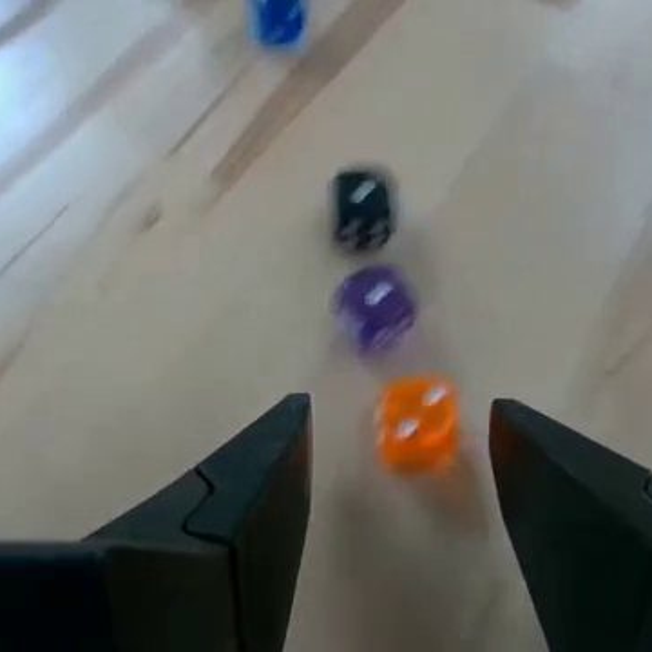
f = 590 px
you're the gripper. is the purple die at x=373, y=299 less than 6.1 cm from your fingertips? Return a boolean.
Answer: True
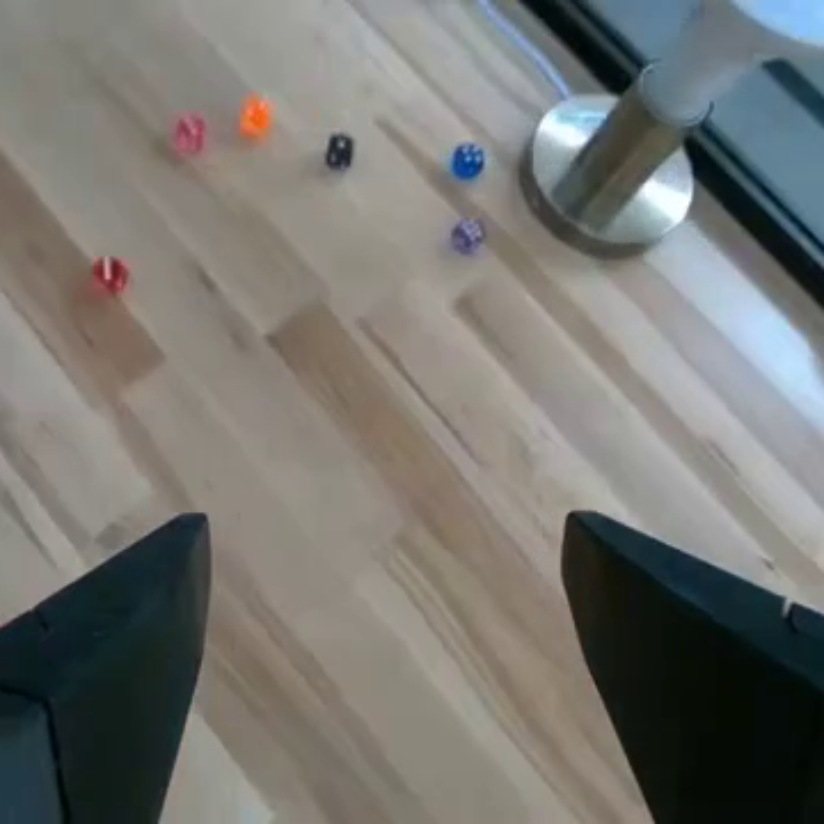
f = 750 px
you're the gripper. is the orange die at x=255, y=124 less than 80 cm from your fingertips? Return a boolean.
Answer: True
